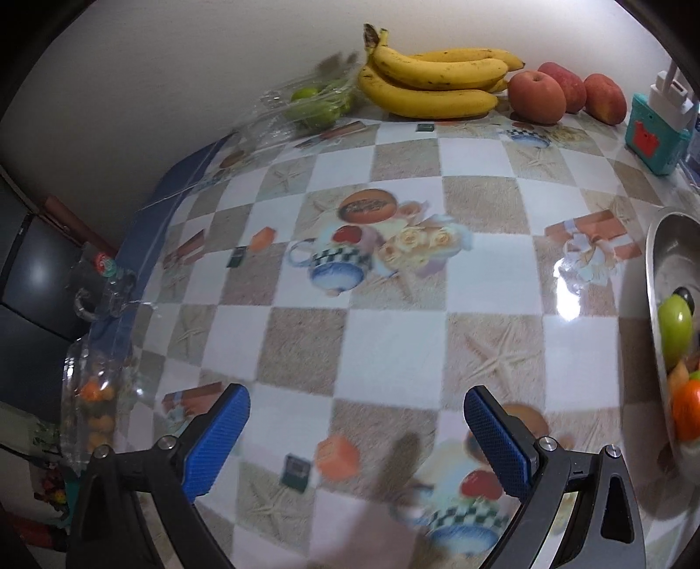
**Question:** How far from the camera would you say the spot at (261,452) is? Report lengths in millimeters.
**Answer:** 162 millimetres

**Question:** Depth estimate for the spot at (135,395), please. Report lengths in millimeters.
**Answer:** 229 millimetres

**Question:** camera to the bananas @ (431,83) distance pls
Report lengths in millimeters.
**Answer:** 209 millimetres

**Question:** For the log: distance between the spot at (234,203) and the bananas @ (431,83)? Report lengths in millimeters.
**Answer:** 270 millimetres

